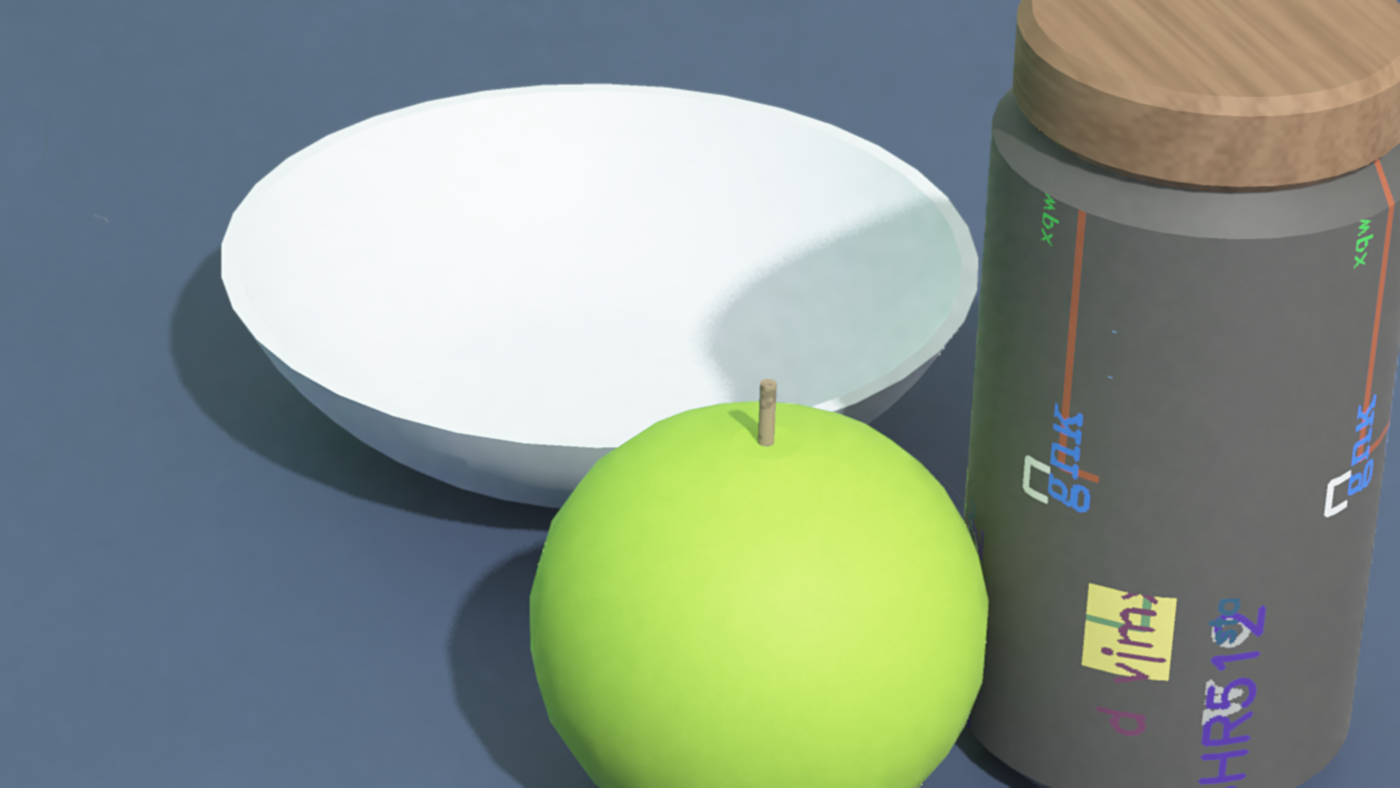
| pixel (1249,643) distance to camera | 605mm |
| depth reading for the bowl seen at (589,274) | 760mm |
| closer to camera (pixel (61,173) vs pixel (972,679)) | Pixel (972,679) |
| estimated 3D distance, the jar seen at (1184,386) to the bowl seen at (589,274) | 202mm |
| the jar seen at (1184,386) distance from viewpoint | 581mm |
